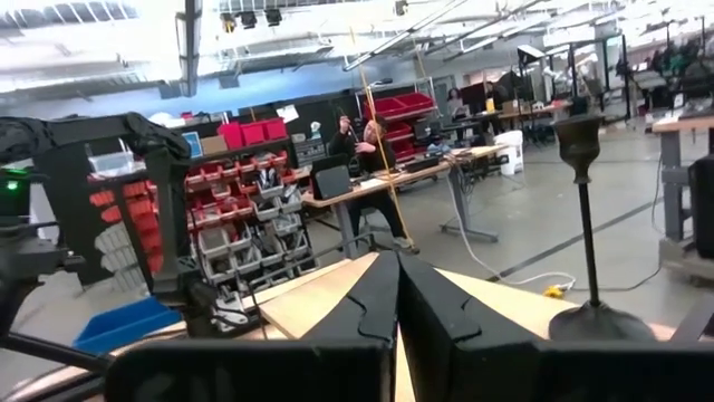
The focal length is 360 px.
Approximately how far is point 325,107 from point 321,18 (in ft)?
3.90

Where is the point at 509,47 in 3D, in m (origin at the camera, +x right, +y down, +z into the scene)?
(2.256, -2.346, 5.406)

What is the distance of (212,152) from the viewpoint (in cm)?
226.7

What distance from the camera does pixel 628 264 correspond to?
2.28 m

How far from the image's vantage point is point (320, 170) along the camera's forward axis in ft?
7.91

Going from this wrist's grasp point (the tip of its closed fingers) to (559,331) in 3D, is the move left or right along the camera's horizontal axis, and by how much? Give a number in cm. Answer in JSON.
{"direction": "right", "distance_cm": 14.8}

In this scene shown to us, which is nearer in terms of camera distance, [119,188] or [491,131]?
[119,188]

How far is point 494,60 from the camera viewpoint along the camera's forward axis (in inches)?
215.45

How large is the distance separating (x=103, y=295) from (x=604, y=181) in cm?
562.2

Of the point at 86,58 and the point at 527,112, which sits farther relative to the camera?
the point at 527,112

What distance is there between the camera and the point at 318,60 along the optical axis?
539.5 centimetres

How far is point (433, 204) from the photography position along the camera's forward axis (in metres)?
4.62

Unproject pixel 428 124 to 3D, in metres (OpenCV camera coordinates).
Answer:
(1.041, -1.180, 5.408)

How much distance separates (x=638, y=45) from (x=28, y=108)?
316.54 inches

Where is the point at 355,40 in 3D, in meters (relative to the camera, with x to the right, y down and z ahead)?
(-0.059, -2.402, 5.325)

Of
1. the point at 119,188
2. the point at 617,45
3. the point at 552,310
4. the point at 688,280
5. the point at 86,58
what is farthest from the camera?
the point at 617,45

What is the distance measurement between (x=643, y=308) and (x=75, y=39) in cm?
541.6

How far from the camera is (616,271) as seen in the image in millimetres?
2225

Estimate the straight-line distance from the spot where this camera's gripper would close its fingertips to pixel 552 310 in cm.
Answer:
28.2

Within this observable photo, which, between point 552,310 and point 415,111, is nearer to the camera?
point 552,310

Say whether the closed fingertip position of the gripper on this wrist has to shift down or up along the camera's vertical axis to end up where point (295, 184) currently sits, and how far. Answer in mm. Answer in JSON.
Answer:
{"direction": "up", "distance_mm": 146}

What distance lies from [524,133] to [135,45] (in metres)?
5.43

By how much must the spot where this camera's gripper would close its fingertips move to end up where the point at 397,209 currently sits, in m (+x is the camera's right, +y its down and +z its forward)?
(0.334, 0.034, 3.145)

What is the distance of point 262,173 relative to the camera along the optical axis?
2.34m

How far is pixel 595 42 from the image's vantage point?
203.37 inches

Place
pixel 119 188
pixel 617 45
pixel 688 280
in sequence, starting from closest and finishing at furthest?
pixel 688 280, pixel 119 188, pixel 617 45

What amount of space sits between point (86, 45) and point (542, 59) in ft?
19.31
